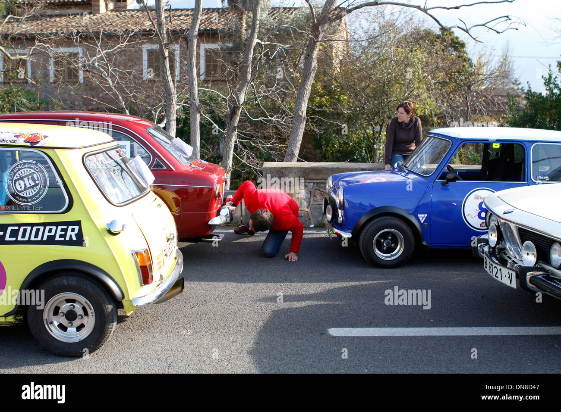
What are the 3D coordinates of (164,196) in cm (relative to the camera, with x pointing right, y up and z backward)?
(-140, 11, -564)

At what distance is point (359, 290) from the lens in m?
5.07

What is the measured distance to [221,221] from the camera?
18.9 ft

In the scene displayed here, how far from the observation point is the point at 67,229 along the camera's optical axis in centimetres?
353

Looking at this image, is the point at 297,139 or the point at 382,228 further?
the point at 297,139

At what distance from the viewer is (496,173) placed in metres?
6.00

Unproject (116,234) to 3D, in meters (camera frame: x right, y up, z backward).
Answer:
(-1.25, -0.21, -3.54)

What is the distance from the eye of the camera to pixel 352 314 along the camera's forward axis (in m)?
4.46

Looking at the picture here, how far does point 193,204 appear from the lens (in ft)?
18.5

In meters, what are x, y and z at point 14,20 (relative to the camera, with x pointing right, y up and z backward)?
(-10.45, 7.30, -18.34)

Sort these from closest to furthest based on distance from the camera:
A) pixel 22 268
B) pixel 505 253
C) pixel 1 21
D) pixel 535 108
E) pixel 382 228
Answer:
1. pixel 22 268
2. pixel 505 253
3. pixel 382 228
4. pixel 535 108
5. pixel 1 21

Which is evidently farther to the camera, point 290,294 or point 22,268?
point 290,294

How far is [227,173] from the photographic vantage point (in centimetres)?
1120

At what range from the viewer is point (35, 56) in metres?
18.9

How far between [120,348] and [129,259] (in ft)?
2.66

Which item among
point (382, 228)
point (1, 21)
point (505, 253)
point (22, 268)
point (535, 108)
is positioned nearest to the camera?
point (22, 268)

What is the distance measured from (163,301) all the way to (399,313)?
2221 millimetres

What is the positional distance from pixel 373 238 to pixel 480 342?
6.45 feet

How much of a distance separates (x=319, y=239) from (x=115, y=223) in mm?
4081

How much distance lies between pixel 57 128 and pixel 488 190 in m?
4.76

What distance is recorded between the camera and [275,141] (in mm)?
15492

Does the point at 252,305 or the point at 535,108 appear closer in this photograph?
the point at 252,305

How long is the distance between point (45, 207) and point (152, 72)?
15.9 meters
